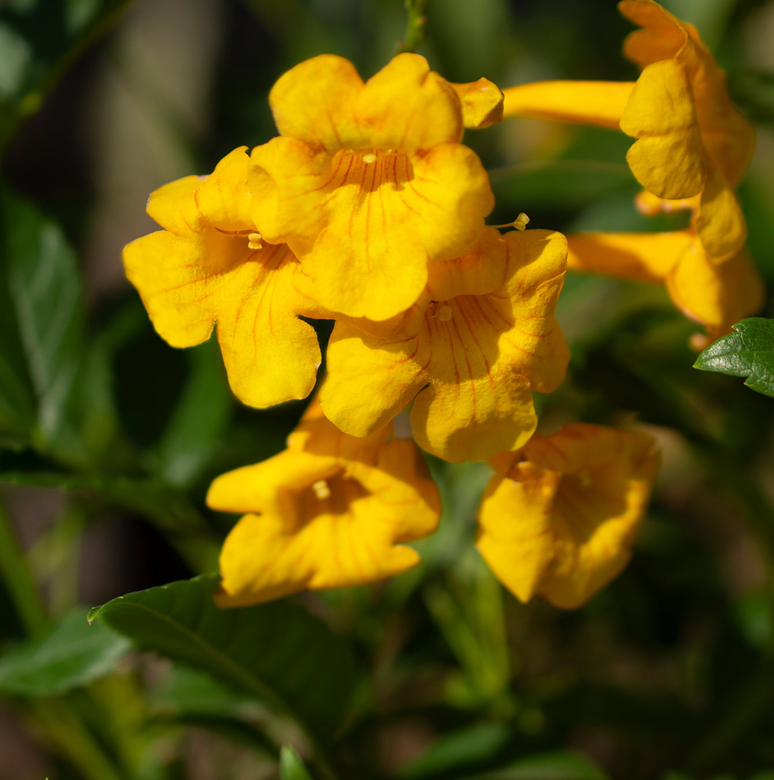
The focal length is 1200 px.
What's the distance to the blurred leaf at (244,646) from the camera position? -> approximately 18.5 cm
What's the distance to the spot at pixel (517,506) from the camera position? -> approximately 17.9 cm
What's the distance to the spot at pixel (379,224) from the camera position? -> approximately 16.3 cm
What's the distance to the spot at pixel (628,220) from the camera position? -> approximately 24.9 cm
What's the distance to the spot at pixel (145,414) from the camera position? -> approximately 23.2 cm
